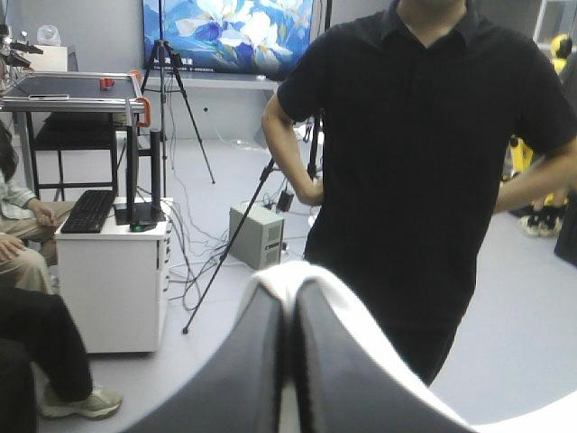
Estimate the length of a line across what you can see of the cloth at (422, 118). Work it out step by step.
True span: about 63.3 cm
Endpoints: (330, 268), (484, 19)
Span in the image = sqrt((484 - 330)^2 + (268 - 19)^2) = 293 px
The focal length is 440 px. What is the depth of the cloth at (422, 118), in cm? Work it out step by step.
Depth = focal length * true span / span in the image = 440 * 63.3 / 293 = 95.1 cm
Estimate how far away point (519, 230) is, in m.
3.648
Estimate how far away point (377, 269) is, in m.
1.012
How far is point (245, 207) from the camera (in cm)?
301.7
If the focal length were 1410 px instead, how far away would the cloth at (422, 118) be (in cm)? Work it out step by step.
Depth = focal length * true span / span in the image = 1410 * 63.3 / 293 = 304.6 cm
